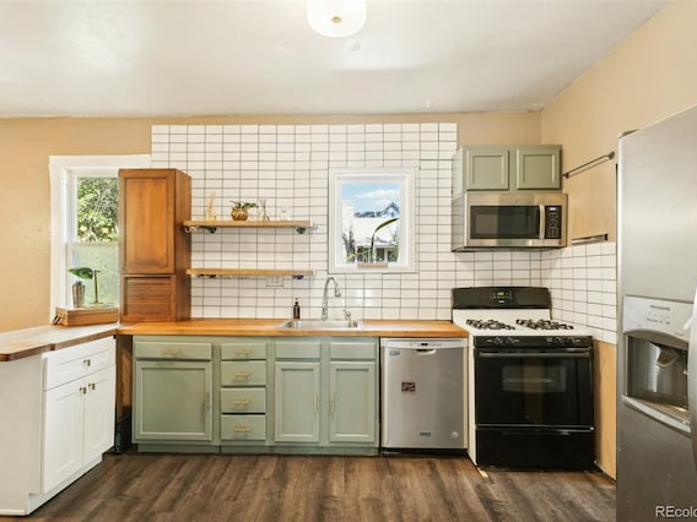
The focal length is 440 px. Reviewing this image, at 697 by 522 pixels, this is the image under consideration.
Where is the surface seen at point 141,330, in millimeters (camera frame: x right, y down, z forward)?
(-1449, 485, 3036)

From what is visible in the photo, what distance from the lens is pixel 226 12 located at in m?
2.24

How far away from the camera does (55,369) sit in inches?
94.1

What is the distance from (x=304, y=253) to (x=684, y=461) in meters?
2.92

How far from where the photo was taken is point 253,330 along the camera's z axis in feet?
9.90

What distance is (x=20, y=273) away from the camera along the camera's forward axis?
368 centimetres

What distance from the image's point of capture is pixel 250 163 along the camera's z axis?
3.68 m

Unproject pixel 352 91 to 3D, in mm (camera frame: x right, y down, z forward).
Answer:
(30, -1245, 3198)

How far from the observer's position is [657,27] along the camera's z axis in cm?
228

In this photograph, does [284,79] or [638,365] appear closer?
[638,365]

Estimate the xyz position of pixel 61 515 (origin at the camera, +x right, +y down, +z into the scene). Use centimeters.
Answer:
(-150, 133, 226)

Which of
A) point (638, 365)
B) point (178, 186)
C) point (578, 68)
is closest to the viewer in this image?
point (638, 365)

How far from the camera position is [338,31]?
2.00 m

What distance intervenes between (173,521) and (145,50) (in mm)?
2642

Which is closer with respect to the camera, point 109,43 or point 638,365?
point 638,365

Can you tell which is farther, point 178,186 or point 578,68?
point 178,186

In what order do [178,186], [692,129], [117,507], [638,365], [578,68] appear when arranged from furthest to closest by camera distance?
1. [178,186]
2. [578,68]
3. [117,507]
4. [638,365]
5. [692,129]

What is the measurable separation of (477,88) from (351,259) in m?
1.63

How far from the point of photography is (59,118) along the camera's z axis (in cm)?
371

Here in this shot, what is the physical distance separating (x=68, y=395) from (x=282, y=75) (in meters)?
2.39

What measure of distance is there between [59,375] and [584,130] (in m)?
3.61

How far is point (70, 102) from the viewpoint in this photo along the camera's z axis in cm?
340

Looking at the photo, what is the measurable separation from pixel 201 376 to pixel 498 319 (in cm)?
229
